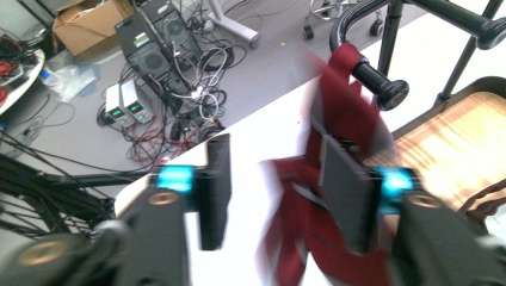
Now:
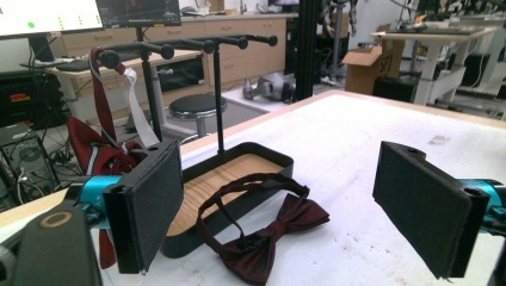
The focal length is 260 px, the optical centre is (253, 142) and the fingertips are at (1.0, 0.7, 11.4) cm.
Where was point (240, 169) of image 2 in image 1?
[472, 126]
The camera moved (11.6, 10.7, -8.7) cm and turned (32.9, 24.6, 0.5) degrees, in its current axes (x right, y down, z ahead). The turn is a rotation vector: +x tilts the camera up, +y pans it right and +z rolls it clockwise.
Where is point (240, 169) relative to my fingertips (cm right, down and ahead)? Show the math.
In image 1: (472, 126)
Lens distortion: small
Corrected for the turn = (472, 126) rotated by (-32.9, -24.6, -0.5) degrees = (339, 274)
Parallax in y = 274 - 169 = 105 px
Pixels from centre = 274 - 142 = 132 px
Depth = (focal length · move down - pixels from centre · move ahead) / parallax = (260 · 10.7 - 132 · (-8.7)) / 105 = (2782 - (-1148.4)) / 105 = 3930.4 / 105 = 37.4 cm
Right of the camera = (x - centre x) · depth / focal length = (240 - 253) · 37.4 / 260 = -1.9 cm
Down from the camera = (y - centre y) · depth / focal length = (169 - 142) · 37.4 / 260 = 3.9 cm
Offset = (right, down, depth) - fingertips = (-1.9, 3.9, 37.4) - (1.0, 0.7, 11.4) = (-2.9, 3.2, 26.0) cm
Between the fingers? no
